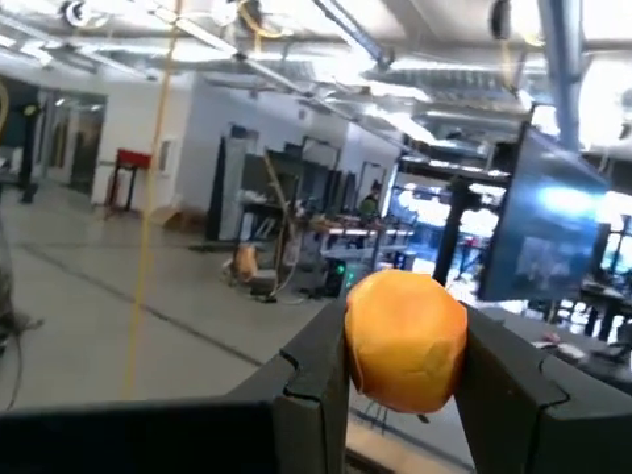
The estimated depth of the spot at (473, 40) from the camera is 4.20 m.
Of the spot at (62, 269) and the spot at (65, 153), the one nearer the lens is the spot at (62, 269).
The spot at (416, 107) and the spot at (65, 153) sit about 4.66 m from each other.
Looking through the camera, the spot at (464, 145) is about 5.20 m away.
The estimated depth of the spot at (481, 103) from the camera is 4.91 m.
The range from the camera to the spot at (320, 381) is 0.07 m.
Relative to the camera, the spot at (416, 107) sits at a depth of 5.34 m.
